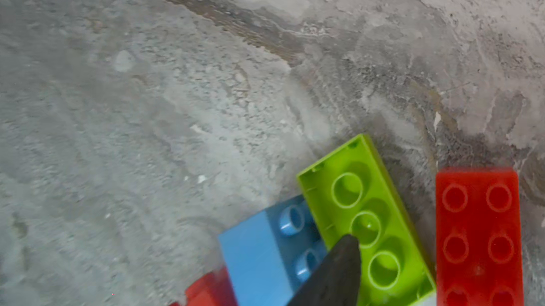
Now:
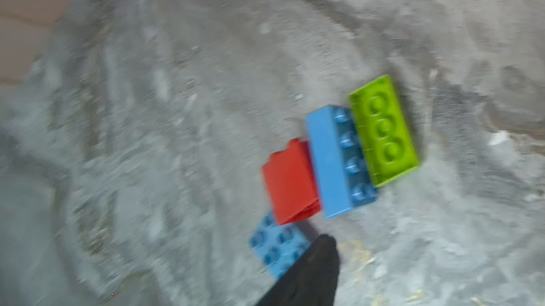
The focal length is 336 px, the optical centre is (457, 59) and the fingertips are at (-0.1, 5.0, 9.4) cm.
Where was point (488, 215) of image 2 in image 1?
out of view
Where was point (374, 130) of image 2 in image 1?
[351, 232]
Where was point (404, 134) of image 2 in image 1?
[401, 230]
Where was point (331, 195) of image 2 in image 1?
out of view
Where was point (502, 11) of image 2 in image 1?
[535, 13]
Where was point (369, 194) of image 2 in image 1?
out of view
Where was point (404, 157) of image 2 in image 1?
[406, 271]
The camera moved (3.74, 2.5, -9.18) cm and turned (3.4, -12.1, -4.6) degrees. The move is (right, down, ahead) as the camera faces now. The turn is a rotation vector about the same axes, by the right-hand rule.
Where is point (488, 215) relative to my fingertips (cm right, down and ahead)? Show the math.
Match in image 1: out of view, so can't triangulate
Depth ~ 20.9 cm
Right of the camera ~ 2.0 cm
Down from the camera ~ 9.1 cm
Offset = (right, down, depth) - fingertips = (2.0, 9.1, 20.9) - (-0.1, 5.0, 9.4) = (2.1, 4.1, 11.5) cm
Between the fingers? no
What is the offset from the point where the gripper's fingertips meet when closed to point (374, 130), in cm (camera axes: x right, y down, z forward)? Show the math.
Match in image 1: (351, 232)
Lens distortion: small
Without the rotation = (351, 232) rotated by (-3.4, 12.1, 4.6) degrees = (409, 243)
Disparity in y = 243 - 130 = 113 px
Pixels from centre = 243 - 59 = 184 px
Depth = (focal length * move down - pixels from centre * move ahead) / disparity = (336 * 2.5 - 184 * (-9.18)) / 113 = (840 - (-1689.12)) / 113 = 2529.12 / 113 = 22.4 cm
Right of the camera ~ -5.5 cm
Down from the camera ~ 4.5 cm
Offset = (right, down, depth) - fingertips = (-5.5, 4.5, 22.4) - (-0.1, 5.0, 9.4) = (-5.4, -0.5, 13.0) cm
Between the fingers? no
